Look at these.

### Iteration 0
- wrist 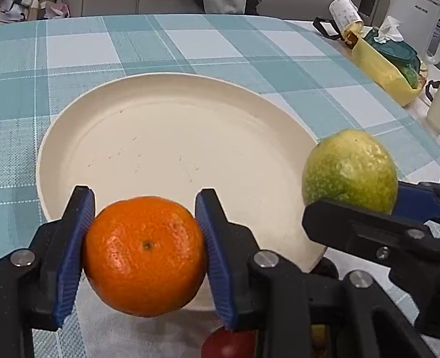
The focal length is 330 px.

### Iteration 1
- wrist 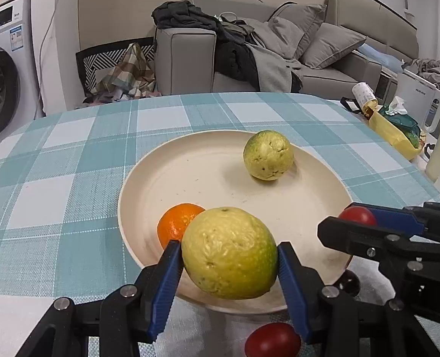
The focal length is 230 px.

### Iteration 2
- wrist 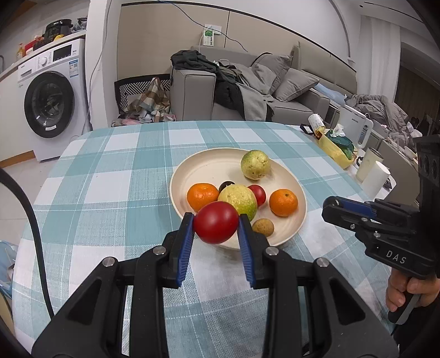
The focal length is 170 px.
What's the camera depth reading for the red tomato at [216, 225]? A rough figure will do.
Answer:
roughly 117 mm
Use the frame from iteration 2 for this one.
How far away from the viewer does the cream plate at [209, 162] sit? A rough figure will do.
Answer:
roughly 337 mm
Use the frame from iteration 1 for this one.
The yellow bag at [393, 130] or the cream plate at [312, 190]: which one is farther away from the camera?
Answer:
the yellow bag
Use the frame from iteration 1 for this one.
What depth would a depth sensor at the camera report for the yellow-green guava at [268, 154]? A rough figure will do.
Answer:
roughly 232 mm
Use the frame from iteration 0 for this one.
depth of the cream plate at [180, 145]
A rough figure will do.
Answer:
roughly 274 mm
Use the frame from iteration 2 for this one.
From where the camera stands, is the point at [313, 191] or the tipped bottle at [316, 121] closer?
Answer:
the point at [313, 191]
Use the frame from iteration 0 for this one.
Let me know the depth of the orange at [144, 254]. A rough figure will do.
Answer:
roughly 95 mm
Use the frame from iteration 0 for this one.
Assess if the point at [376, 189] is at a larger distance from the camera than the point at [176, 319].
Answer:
nope
